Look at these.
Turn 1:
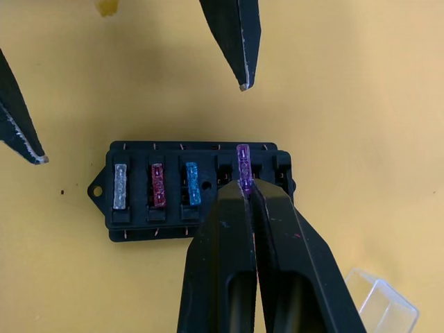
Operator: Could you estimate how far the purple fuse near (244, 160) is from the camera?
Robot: About 4.2 inches
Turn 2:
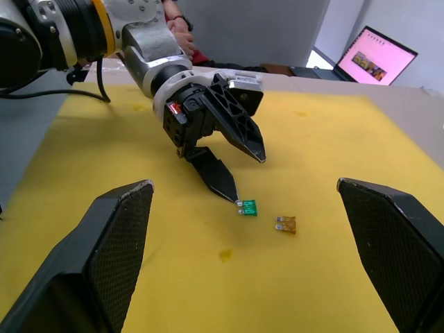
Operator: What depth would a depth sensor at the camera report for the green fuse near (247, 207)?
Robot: About 10.2 inches
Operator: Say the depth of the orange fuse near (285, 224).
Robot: About 9.9 inches
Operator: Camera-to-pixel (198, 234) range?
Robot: About 9.2 inches
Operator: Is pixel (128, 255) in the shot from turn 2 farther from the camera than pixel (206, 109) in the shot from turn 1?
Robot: No
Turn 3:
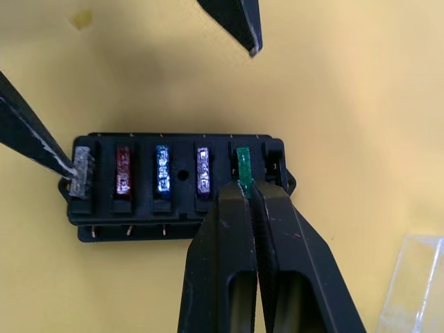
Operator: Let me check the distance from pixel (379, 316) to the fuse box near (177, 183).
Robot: About 4.8 inches
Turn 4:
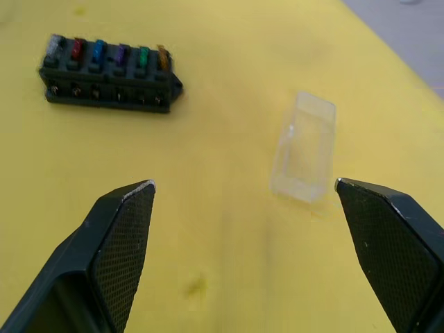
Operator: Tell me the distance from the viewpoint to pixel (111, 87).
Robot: About 7.8 inches
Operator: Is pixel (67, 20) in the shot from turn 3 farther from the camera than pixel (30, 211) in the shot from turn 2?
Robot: No
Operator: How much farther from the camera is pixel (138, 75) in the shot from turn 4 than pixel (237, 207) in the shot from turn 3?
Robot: 4.8 inches
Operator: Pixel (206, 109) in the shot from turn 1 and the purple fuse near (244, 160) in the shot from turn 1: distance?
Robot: About 2.4 inches
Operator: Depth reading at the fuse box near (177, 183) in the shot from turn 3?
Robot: About 4.6 inches
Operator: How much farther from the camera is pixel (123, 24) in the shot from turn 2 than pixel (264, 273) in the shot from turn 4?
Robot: 3.8 inches
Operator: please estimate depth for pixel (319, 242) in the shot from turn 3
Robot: About 2.6 inches
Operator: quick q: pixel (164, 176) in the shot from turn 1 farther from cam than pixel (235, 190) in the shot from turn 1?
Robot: Yes
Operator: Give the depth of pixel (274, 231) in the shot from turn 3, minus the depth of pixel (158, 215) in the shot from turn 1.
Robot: -2.3 inches
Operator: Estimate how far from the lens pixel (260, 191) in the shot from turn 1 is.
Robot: About 3.3 inches
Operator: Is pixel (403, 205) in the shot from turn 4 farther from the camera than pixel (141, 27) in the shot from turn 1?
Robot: No
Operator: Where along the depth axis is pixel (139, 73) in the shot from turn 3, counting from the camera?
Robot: About 5.8 inches
